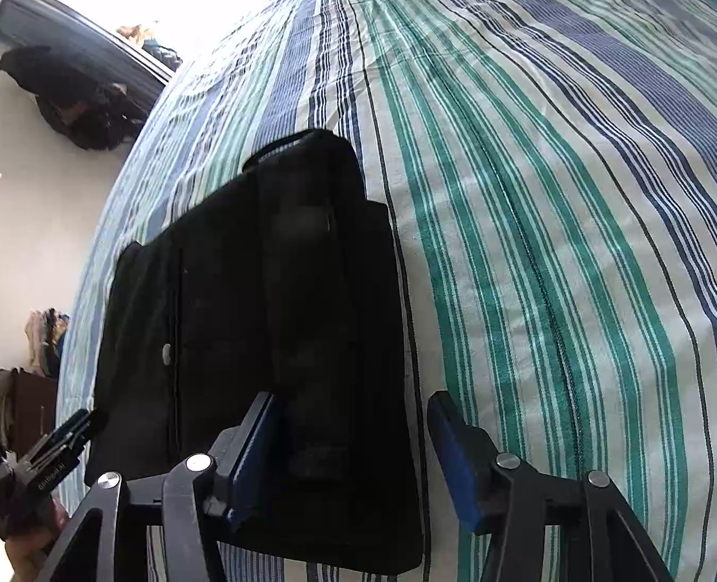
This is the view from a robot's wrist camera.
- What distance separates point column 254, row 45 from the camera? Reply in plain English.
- In camera coordinates, point column 254, row 45 has a depth of 52.6 cm.
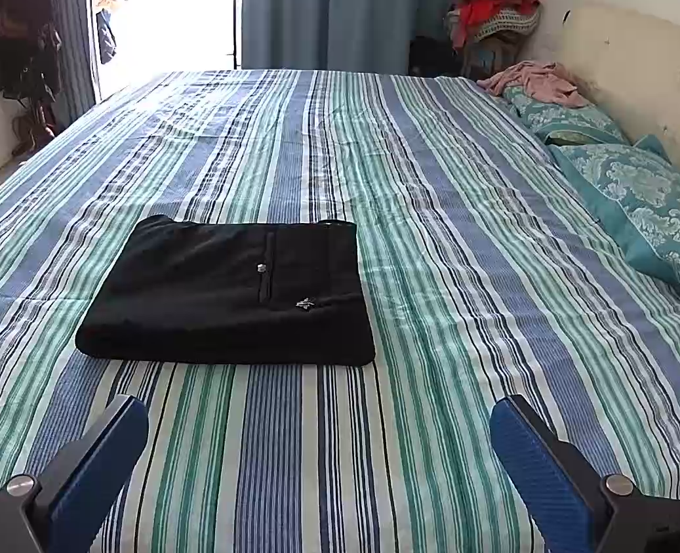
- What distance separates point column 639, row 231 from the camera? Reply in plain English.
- In camera coordinates, point column 639, row 231 has a depth of 62.0 cm.
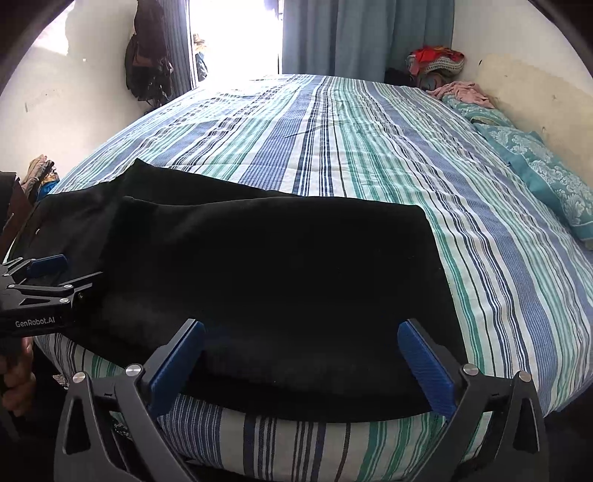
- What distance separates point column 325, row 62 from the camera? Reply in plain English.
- In camera coordinates, point column 325, row 62 has a depth of 163.4 cm.
